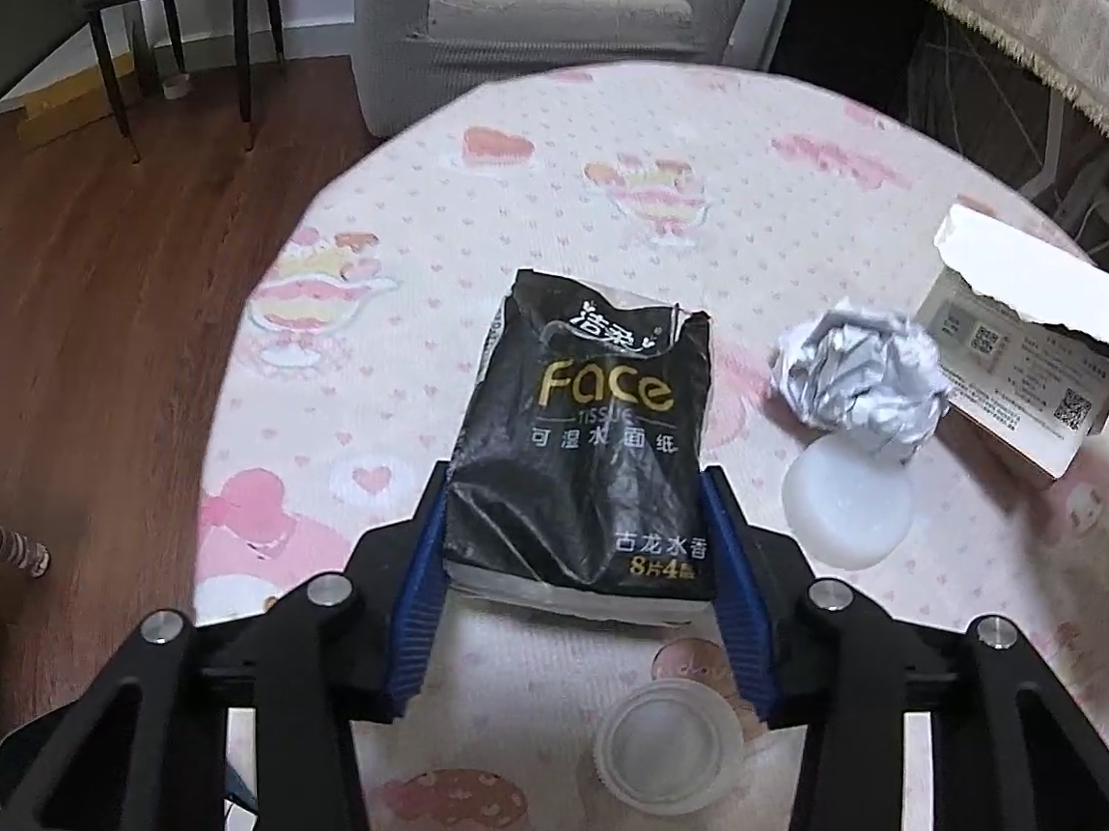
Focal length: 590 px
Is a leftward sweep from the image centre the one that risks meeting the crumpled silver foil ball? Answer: No.
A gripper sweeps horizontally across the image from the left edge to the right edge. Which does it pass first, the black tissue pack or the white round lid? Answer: The black tissue pack.
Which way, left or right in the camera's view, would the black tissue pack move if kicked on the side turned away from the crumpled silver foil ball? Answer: Right.
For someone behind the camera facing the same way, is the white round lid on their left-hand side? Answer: No.
